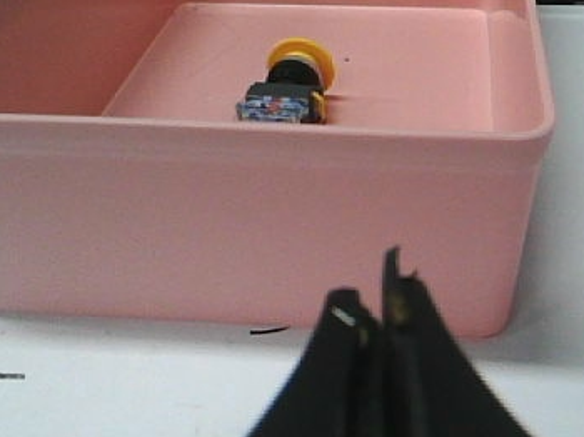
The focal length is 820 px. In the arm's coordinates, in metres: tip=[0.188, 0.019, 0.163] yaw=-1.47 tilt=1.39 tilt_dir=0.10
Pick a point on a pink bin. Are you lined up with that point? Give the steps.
Pink bin: pixel (217, 194)
Spot straight below the gripper: below the picture
Offset right in the picture ≈ -0.057 m
Offset up in the picture ≈ 0.146 m
Picture right, in the arm's axes = (cos(yaw), sin(yaw)) = (cos(-1.47), sin(-1.47)) = (0.101, -0.995)
Picture up, in the arm's axes = (-sin(yaw), cos(yaw)) = (0.995, 0.101)
Move = offset right × picture right + offset up × picture up = -0.057 × (0.101, -0.995) + 0.146 × (0.995, 0.101) = (0.140, 0.071) m
New position = tip + move = (0.188, 0.019) + (0.140, 0.071) = (0.328, 0.090) m
Length of the move = √(0.140² + 0.071²) = 0.157 m
Lined up (within 0.02 m)? 0.157 ≥ 0.02, so no
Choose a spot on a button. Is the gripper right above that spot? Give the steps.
Button: pixel (286, 82)
Spot straight below the gripper: below the picture
Offset right in the picture ≈ -0.050 m
Offset up in the picture ≈ 0.301 m
Picture right, in the arm's axes = (cos(yaw), sin(yaw)) = (cos(-1.47), sin(-1.47)) = (0.101, -0.995)
Picture up, in the arm's axes = (-sin(yaw), cos(yaw)) = (0.995, 0.101)
Move = offset right × picture right + offset up × picture up = -0.050 × (0.101, -0.995) + 0.301 × (0.995, 0.101) = (0.294, 0.080) m
New position = tip + move = (0.188, 0.019) + (0.294, 0.080) = (0.482, 0.099) m
Length of the move = √(0.294² + 0.080²) = 0.305 m
Lined up (within 0.02 m)? 0.305 ≥ 0.02, so no
